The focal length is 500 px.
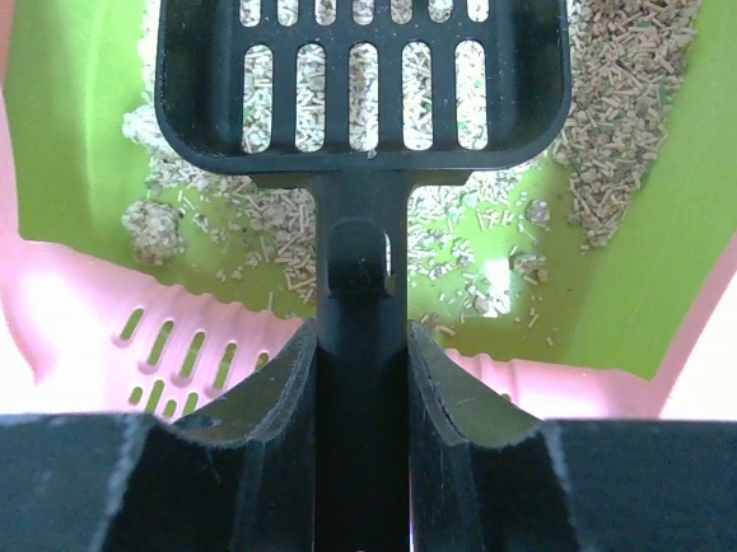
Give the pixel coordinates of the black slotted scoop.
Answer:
(362, 55)

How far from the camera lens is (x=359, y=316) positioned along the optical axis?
119 mm

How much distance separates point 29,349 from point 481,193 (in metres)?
0.196

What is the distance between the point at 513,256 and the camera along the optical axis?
245mm

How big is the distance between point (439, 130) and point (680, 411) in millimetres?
105

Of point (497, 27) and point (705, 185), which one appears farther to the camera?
point (705, 185)

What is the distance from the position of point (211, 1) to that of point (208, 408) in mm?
119

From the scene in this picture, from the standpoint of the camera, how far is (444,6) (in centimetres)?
14.5

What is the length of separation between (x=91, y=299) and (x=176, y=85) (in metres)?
0.086

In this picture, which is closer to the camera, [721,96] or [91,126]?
[721,96]

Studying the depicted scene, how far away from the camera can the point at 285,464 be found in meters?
0.077

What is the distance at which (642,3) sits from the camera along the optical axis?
0.224m

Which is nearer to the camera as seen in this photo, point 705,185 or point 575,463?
point 575,463

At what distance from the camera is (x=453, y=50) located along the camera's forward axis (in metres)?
0.143

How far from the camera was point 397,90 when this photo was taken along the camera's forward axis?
13.9cm

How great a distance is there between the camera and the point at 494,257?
24.5 cm

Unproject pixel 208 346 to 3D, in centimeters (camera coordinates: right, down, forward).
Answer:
(-5.6, 2.4, 17.2)

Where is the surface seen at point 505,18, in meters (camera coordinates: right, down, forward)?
(0.040, -0.075, 0.144)
